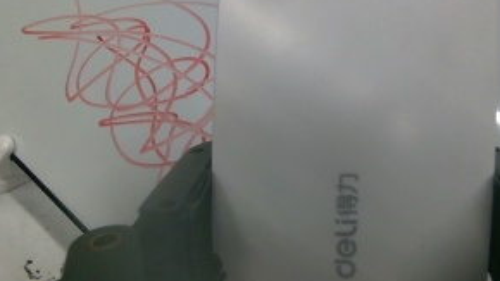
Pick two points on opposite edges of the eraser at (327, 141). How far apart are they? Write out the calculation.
True span ≈ 5.9 cm
Endpoints: (214, 141), (493, 141)
Span in the image = 493 - 214 = 279 px
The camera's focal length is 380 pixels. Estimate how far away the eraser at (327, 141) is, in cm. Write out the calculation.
Depth = focal length * true span / span in the image = 380 * 5.9 / 279 = 8.0 cm
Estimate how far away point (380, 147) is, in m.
0.075
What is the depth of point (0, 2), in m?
0.209
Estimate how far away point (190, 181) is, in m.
0.076
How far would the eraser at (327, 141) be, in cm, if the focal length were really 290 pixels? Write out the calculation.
Depth = focal length * true span / span in the image = 290 * 5.9 / 279 = 6.1 cm
